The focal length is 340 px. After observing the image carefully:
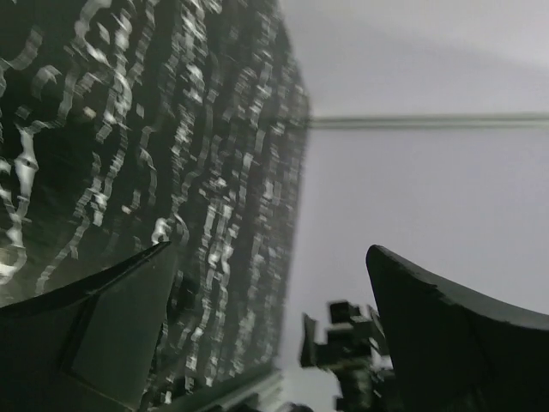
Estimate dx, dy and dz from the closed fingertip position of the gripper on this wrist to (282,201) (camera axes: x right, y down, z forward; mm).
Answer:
(18, -38, 644)

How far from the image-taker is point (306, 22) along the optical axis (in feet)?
2.312

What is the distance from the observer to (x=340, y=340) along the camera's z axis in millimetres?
515

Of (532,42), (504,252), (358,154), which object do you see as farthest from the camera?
(358,154)

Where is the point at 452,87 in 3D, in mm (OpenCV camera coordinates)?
(443, -303, 830)

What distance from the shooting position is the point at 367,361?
0.481 metres

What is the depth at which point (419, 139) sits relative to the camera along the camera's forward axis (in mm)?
965

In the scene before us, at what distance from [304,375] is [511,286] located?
0.562m

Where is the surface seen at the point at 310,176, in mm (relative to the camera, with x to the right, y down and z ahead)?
(104, -99, 1015)

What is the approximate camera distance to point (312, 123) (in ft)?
3.452

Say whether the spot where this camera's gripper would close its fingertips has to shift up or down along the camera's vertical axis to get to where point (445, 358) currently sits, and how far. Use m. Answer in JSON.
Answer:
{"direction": "down", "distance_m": 0.018}

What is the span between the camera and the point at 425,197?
0.915 meters

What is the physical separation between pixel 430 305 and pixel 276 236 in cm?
67.6

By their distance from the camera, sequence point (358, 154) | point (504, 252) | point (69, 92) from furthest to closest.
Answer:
point (358, 154), point (504, 252), point (69, 92)

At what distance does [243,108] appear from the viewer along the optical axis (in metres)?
0.548

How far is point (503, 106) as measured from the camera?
86.9 centimetres

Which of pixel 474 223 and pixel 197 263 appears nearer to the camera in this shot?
pixel 197 263

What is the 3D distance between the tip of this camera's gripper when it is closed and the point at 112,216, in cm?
20.4

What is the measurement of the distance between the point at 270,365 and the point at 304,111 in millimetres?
676

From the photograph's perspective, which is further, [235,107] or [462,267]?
[462,267]

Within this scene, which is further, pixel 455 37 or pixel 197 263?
pixel 455 37

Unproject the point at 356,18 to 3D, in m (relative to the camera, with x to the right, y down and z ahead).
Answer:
(0.163, -0.386, 0.672)

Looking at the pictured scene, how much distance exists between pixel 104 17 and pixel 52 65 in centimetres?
7.0

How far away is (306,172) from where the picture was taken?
1.019 meters

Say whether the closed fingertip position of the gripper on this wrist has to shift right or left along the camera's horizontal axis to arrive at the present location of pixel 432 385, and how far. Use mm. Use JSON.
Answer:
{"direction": "right", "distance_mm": 44}

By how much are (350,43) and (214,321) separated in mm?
642

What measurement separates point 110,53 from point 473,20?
66.8 cm
